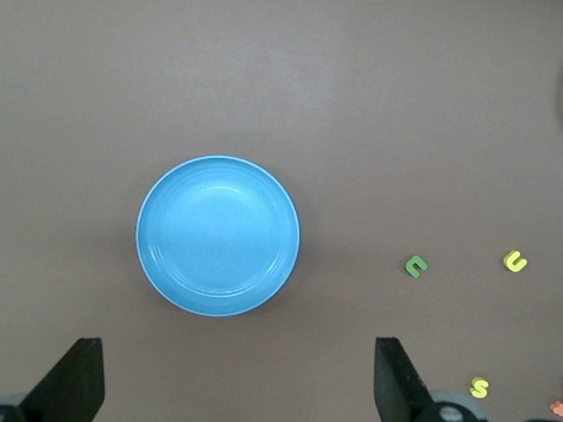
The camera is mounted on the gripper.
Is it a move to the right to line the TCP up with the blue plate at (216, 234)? nope
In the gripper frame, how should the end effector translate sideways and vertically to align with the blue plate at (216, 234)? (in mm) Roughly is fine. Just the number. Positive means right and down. -57, 51
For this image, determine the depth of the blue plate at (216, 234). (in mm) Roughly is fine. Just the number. 578
